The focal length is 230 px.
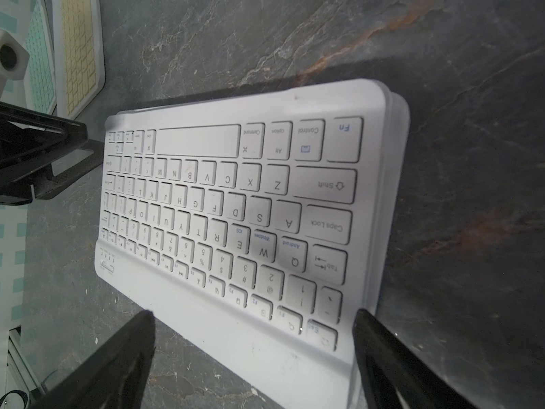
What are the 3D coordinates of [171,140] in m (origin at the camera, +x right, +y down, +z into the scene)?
(-0.077, -0.045, 0.166)

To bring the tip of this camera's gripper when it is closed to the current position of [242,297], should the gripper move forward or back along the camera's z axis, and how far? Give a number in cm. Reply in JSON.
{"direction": "forward", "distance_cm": 3.4}

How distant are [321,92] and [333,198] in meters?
0.048

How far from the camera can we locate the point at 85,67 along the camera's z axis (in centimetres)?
29.2

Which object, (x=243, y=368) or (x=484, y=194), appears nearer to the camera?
(x=484, y=194)

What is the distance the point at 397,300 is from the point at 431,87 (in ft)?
0.315

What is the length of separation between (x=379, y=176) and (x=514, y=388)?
93mm

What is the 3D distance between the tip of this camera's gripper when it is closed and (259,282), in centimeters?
3.0

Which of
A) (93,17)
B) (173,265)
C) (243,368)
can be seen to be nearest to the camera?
(243,368)

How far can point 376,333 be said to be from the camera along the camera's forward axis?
0.085m

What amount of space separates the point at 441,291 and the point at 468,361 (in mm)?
27

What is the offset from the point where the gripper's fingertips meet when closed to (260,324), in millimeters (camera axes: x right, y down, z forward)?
(0, 12, 28)

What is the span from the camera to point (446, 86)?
10.9cm

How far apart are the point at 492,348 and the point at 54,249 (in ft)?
1.685

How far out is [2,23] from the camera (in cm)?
42.6

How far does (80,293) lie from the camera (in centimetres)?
29.7

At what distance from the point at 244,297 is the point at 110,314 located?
0.748 ft

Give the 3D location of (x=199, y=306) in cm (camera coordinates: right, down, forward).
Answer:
(-4.9, 6.2, 14.7)

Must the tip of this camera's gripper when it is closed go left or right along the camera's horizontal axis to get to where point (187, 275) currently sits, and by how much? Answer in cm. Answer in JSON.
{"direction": "left", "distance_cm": 5.1}

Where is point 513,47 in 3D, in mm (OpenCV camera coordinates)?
(97, -59, 99)

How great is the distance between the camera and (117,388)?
0.238ft

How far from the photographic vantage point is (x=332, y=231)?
0.351 ft

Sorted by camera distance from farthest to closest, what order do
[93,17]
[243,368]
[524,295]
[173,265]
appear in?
[93,17]
[173,265]
[243,368]
[524,295]

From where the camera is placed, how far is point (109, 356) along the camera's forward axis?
0.068 metres

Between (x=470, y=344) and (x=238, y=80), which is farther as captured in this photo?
(x=238, y=80)

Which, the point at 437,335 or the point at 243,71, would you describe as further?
the point at 243,71

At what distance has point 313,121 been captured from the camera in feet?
0.367
